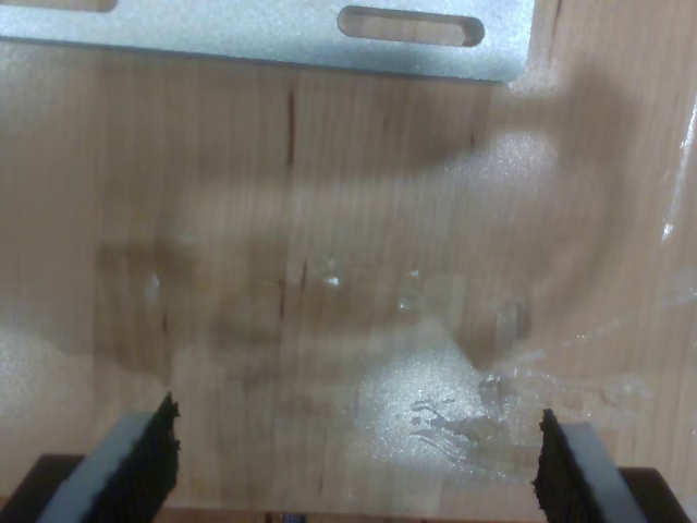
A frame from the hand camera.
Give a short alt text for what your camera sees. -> Gripper fingers above a shiny wooden surface with a slotted metal plate
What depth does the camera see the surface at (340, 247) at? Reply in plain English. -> Looks like 164 millimeters.
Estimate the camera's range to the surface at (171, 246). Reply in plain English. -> The camera is 161 millimeters from the surface at (171, 246).
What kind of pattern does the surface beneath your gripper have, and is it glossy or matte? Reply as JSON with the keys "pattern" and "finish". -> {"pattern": "wood grain", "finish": "glossy"}
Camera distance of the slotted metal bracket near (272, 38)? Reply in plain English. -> Somewhere near 149 millimeters.
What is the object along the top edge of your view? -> A silvery metal plate with slots
